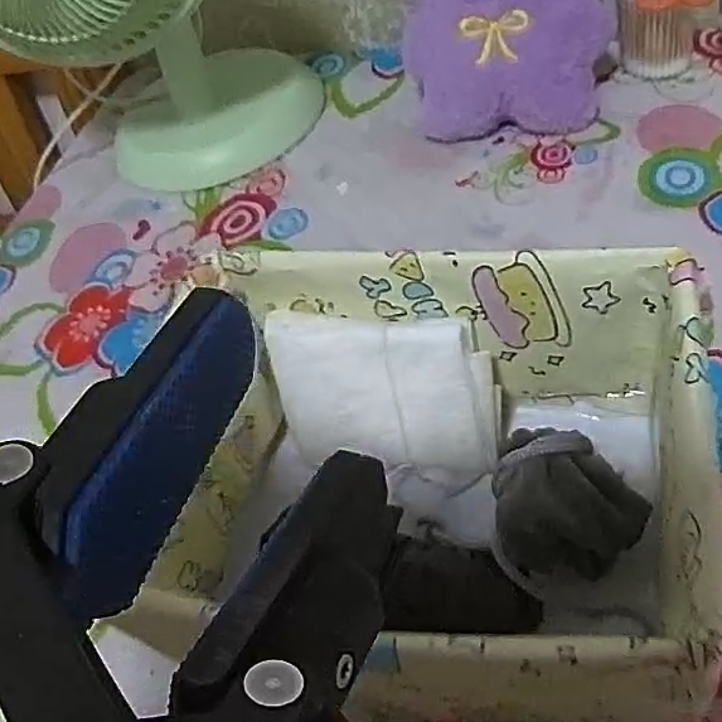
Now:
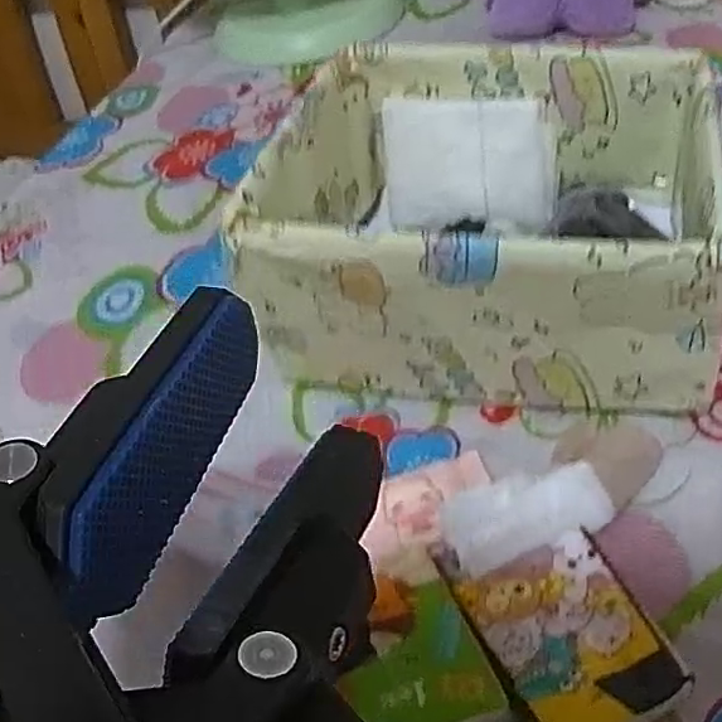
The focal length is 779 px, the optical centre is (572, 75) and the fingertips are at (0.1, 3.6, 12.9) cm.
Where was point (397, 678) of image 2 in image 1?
out of view
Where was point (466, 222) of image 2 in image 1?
[392, 466]
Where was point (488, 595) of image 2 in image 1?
out of view
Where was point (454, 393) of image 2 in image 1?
[388, 710]
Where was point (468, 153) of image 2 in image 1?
[376, 397]
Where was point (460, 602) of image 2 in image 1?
out of view
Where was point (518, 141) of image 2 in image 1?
[439, 382]
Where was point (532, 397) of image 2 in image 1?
[482, 718]
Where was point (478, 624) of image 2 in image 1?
out of view
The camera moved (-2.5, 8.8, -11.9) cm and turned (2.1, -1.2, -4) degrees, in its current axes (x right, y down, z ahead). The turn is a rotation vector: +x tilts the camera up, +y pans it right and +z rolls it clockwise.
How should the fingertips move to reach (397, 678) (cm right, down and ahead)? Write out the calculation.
Match in image 1: out of view, so can't triangulate
Estimated depth ≈ 18.5 cm
Right of the camera ≈ -5.5 cm
Down from the camera ≈ 18.9 cm
Offset = (right, down, depth) - fingertips = (-5.5, 18.9, 18.5) - (0.1, 3.6, 12.9) = (-5.6, 15.3, 5.6) cm
Between the fingers? no
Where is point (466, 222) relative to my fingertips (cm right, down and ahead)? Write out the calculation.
Match in image 1: (392, 466)
Lens distortion: too large to triangulate
Estimated depth ≈ 38.9 cm
Right of the camera ≈ -5.4 cm
Down from the camera ≈ 7.5 cm
Offset = (right, down, depth) - fingertips = (-5.4, 7.5, 38.9) - (0.1, 3.6, 12.9) = (-5.5, 3.9, 26.0) cm
Between the fingers? no
